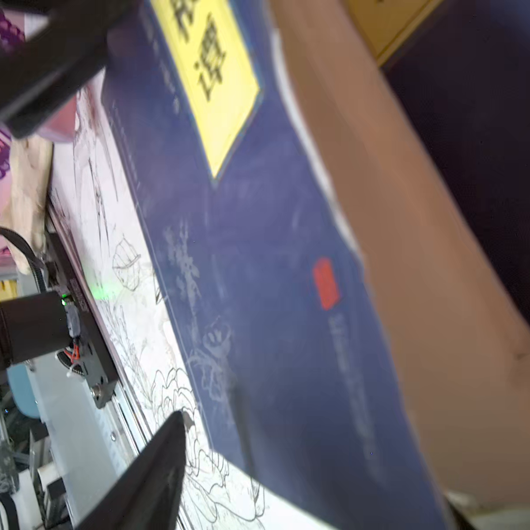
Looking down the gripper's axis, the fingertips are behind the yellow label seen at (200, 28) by 0.03 m.
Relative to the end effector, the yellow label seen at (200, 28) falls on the left.
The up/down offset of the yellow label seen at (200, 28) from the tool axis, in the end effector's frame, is 0.10 m up.
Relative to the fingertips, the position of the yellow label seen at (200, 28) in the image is higher.
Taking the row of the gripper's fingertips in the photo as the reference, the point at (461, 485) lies below it.
